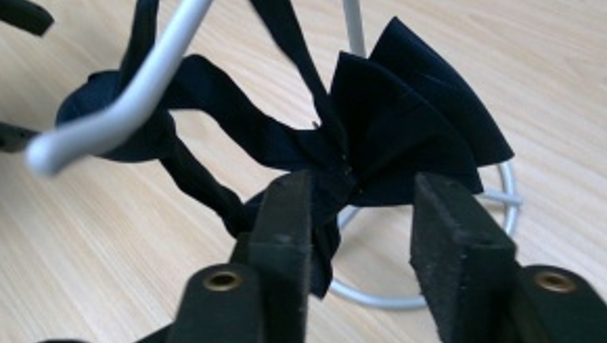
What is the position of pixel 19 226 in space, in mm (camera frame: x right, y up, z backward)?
(-195, -39, -320)

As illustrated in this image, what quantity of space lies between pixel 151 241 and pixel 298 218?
0.763 feet

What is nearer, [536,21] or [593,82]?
[593,82]

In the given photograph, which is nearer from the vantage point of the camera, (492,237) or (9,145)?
(492,237)

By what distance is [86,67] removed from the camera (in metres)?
0.382

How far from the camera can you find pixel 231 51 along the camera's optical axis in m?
0.355

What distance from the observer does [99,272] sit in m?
0.290

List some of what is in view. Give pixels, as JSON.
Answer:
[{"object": "dark bow", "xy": [384, 130]}, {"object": "wire rack", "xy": [132, 88]}]

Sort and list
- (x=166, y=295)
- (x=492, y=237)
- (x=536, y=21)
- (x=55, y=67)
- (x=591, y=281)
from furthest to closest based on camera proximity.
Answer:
(x=55, y=67)
(x=536, y=21)
(x=166, y=295)
(x=591, y=281)
(x=492, y=237)

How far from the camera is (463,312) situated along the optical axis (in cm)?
7.4

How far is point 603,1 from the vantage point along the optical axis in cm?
30.3

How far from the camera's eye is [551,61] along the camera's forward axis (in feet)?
0.950

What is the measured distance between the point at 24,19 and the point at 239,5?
155 millimetres

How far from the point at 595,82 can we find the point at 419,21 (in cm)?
12.3

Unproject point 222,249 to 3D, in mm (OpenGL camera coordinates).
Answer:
(-49, -48, -278)

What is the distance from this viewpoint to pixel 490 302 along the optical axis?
73mm

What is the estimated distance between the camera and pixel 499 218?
249mm

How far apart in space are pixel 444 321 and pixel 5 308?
307mm
